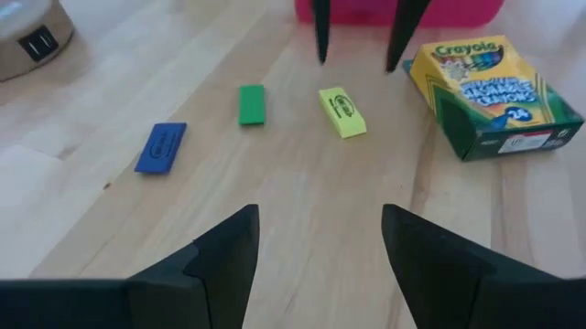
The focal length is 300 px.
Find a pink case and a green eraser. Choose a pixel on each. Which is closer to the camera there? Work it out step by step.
Pink case: at (449, 13), depth ≈ 29.0 cm
Green eraser: at (253, 90), depth ≈ 24.1 cm
Depths: 24.1 < 29.0
Closer: green eraser
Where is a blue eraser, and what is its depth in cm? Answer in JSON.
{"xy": [159, 152], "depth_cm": 20.3}
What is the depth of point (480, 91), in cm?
20.8
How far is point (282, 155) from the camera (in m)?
0.207
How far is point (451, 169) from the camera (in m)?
0.198
